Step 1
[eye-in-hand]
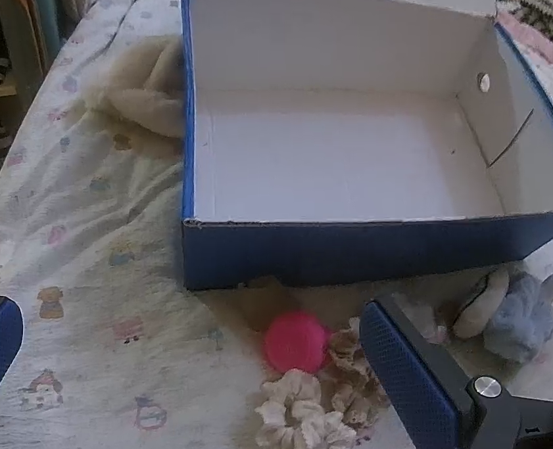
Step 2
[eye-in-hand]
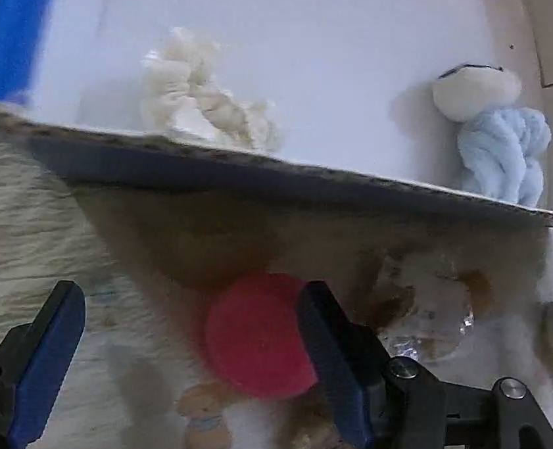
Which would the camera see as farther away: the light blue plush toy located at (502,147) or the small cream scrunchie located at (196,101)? the light blue plush toy
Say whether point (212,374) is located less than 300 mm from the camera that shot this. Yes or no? yes
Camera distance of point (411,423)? 68 mm
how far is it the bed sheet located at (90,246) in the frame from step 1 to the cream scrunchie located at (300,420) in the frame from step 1 211 mm
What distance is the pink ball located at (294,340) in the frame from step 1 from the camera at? 259 mm
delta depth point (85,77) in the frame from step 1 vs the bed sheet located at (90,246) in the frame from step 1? 140 mm
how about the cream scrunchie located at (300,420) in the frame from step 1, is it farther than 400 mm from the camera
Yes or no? no
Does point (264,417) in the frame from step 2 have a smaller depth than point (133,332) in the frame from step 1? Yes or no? yes
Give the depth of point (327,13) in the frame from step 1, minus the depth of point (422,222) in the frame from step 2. 142 mm
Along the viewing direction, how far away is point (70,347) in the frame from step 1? 248 mm
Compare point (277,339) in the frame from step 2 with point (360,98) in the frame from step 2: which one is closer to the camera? point (277,339) in the frame from step 2
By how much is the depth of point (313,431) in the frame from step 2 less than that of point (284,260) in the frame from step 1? 118 mm
